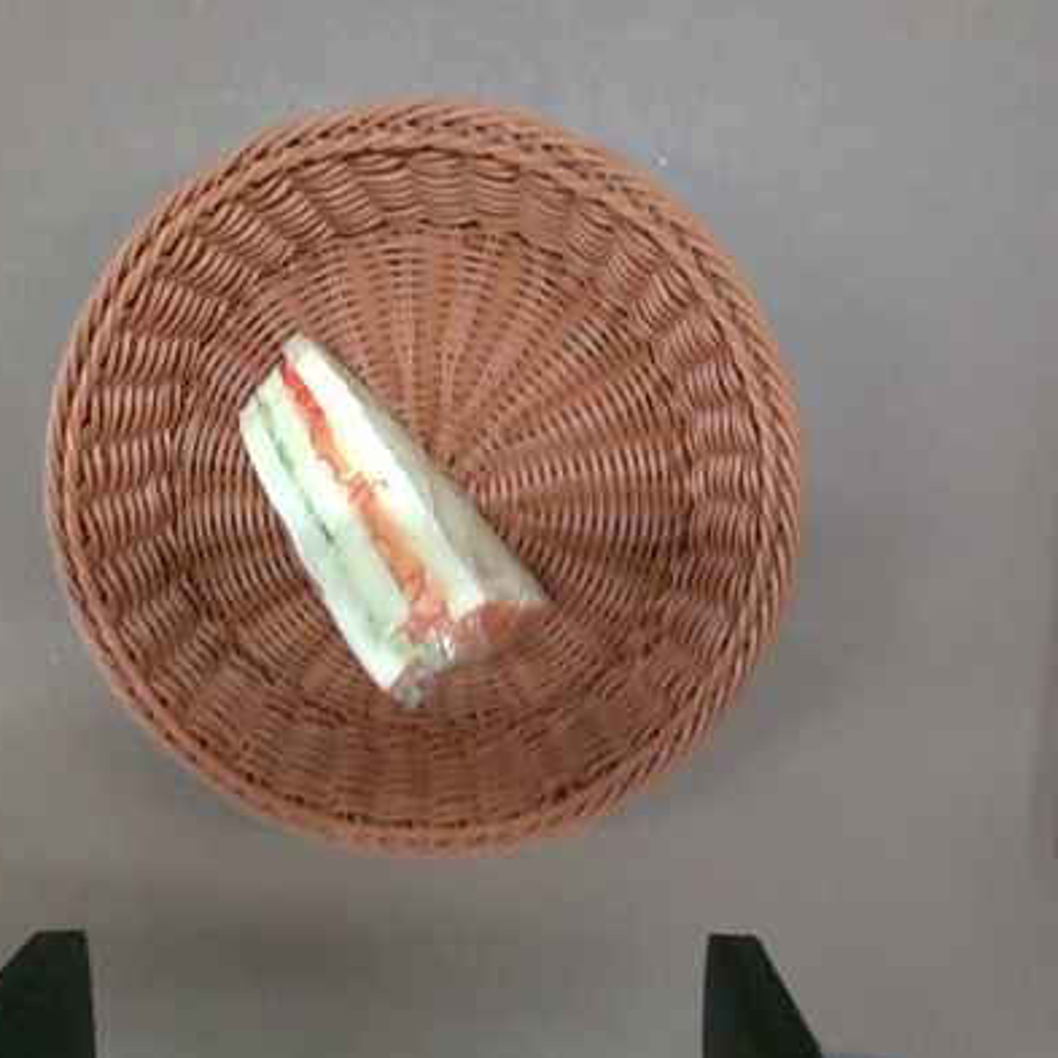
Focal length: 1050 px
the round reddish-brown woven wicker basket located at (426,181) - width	0.288 m
